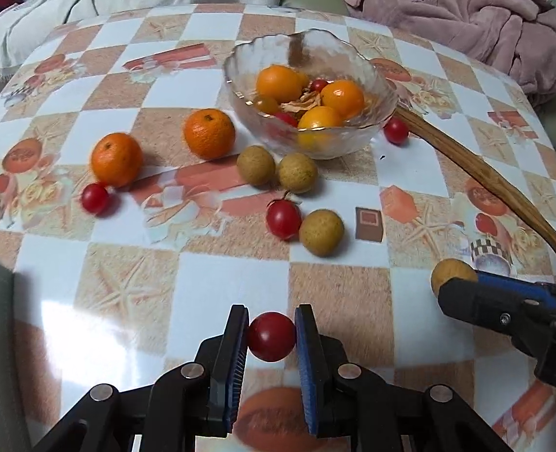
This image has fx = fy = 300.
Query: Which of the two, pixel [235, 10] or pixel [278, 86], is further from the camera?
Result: Pixel [235, 10].
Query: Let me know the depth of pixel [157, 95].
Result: 23.6 centimetres.
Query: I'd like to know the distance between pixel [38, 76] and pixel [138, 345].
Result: 35.8 centimetres.
